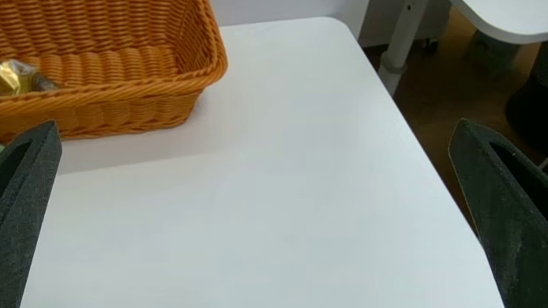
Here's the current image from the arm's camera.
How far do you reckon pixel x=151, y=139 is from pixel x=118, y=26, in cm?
15.2 centimetres.
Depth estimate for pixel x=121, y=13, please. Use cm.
56.0 centimetres.
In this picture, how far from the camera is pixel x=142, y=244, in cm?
42.9 centimetres.
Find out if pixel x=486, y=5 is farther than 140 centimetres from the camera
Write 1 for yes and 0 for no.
0
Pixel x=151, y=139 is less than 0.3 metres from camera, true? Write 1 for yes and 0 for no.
0
